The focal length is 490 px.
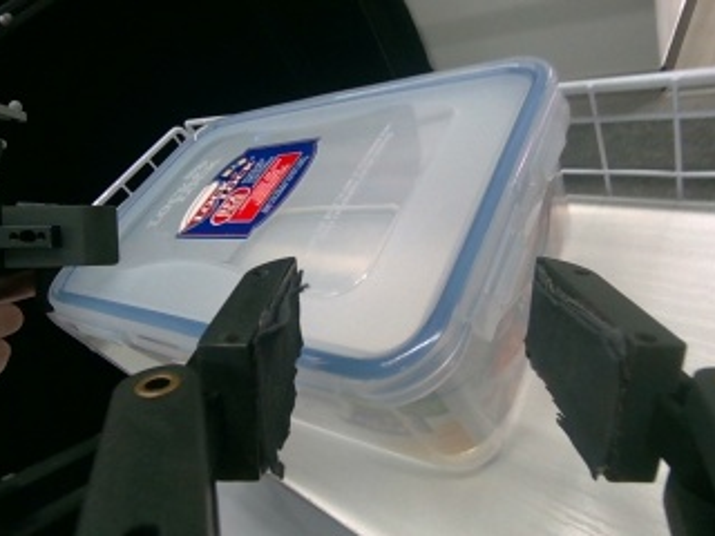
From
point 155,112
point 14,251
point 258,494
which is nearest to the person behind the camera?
point 14,251

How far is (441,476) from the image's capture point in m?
0.342

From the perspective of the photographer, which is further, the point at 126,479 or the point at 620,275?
the point at 620,275

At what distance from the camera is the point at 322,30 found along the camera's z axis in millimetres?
1222

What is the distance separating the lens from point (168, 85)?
102.6 cm

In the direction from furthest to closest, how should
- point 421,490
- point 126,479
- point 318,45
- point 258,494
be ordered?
point 318,45 → point 258,494 → point 421,490 → point 126,479

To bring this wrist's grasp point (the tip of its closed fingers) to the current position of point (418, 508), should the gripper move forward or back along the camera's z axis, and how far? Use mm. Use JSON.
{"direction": "forward", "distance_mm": 224}

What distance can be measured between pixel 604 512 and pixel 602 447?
26.1 centimetres

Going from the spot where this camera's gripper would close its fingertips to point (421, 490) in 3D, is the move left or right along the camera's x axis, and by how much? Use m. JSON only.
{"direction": "right", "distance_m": 0.033}

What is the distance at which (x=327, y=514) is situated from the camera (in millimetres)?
366

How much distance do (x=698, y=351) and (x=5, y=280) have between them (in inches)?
16.10

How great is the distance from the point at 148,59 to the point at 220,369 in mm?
1083

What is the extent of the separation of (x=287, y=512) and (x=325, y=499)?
3.8cm

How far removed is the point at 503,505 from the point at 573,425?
263 mm

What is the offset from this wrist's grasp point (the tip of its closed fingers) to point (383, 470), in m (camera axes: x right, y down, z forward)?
(0.007, 0.145, 0.251)

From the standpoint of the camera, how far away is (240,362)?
7.5 cm

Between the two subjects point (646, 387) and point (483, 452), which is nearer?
point (646, 387)

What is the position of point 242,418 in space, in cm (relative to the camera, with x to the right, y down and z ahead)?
(-1.8, 2.4, 7.8)

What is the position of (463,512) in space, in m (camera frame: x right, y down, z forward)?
(0.071, 0.164, 0.321)

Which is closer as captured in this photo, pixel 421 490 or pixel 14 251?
pixel 14 251

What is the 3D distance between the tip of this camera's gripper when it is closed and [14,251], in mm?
205

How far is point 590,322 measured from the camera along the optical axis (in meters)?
0.081

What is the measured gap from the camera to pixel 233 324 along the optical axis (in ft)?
0.267

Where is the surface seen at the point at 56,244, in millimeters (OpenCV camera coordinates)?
(-145, -11, 239)

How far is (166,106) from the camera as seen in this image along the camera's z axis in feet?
3.384

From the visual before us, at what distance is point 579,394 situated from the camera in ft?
0.277
